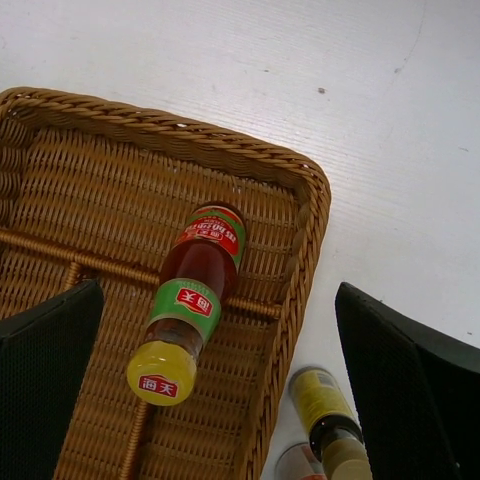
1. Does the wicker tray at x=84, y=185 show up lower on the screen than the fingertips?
No
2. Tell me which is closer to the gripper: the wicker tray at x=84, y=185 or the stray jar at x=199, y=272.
The stray jar
